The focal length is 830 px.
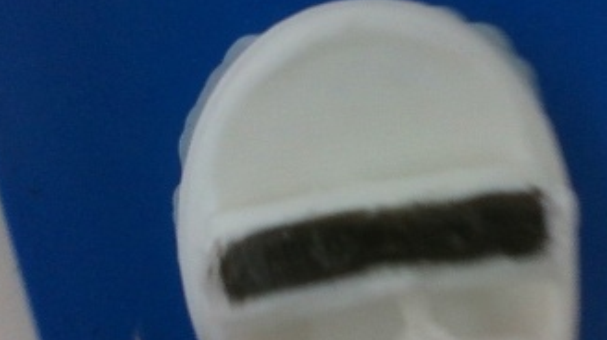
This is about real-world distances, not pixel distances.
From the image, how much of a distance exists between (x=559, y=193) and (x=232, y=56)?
0.172 feet

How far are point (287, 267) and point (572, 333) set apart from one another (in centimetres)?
4.8

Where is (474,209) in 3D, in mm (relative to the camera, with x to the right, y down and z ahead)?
(23, 5, 113)

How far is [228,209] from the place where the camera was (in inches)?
4.63

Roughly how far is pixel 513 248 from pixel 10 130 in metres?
0.074

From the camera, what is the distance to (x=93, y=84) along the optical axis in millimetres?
123

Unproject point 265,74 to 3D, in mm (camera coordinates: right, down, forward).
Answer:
(-5, -13, 118)

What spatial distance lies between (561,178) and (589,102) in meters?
0.012

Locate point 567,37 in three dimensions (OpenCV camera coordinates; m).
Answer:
(0.038, -0.019, 0.119)

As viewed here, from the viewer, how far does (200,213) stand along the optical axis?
0.394 feet

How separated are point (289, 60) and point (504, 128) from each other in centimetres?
3.2

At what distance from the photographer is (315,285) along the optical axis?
11.4 centimetres

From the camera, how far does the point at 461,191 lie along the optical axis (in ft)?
0.372

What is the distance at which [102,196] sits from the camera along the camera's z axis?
0.127 m

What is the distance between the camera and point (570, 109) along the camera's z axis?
123mm

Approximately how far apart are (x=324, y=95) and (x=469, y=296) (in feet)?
0.115

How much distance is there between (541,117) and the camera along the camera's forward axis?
0.123m

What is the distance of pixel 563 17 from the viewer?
0.119 meters
